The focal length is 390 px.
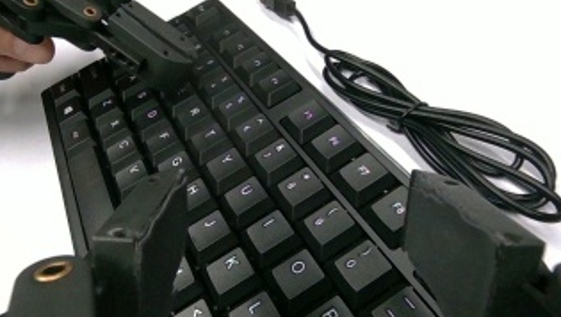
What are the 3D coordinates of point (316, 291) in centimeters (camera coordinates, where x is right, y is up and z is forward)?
(1.1, -4.3, 12.5)

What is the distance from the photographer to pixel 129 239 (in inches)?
2.49

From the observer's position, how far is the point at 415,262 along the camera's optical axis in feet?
0.301

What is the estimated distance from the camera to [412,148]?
6.91 inches

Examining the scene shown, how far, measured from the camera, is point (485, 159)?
0.156m

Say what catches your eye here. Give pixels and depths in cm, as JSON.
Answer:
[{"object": "black keyboard", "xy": [255, 184], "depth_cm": 15.3}]

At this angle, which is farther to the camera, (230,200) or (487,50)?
(487,50)

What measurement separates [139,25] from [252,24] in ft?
0.314

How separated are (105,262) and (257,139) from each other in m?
0.109

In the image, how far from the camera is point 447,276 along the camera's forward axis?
0.261 ft

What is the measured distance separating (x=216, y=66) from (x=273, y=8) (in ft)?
0.259

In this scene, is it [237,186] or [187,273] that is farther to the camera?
[237,186]

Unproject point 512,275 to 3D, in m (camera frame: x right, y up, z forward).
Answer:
(0.039, -0.020, 0.067)

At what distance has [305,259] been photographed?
130mm

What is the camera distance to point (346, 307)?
0.118 meters

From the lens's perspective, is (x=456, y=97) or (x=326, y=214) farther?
(x=456, y=97)

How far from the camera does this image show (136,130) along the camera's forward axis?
0.634 feet

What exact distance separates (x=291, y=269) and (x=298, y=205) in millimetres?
25
